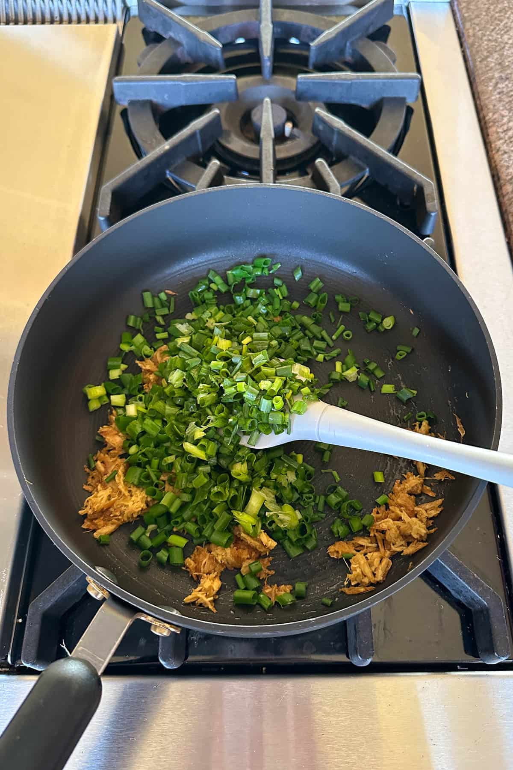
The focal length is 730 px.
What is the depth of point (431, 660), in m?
0.49
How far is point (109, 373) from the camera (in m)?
0.59
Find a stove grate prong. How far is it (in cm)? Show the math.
Pixel: (380, 167)
Endpoints: (315, 113), (437, 213)
Span in the image = sqrt((437 - 315)^2 + (213 - 113)^2) = 158 px
Real span: about 13.0 cm
Depth = focal length * real span / span in the image = 730 * 13.0 / 158 = 60.1 cm
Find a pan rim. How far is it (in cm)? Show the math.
Pixel: (226, 626)
Endpoints: (22, 487), (499, 410)
Span in the image = sqrt((499 - 22)^2 + (487 - 410)^2) = 483 px
Real span: about 29.5 cm
Depth = focal length * real span / span in the image = 730 * 29.5 / 483 = 44.6 cm
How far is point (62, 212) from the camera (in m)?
0.62
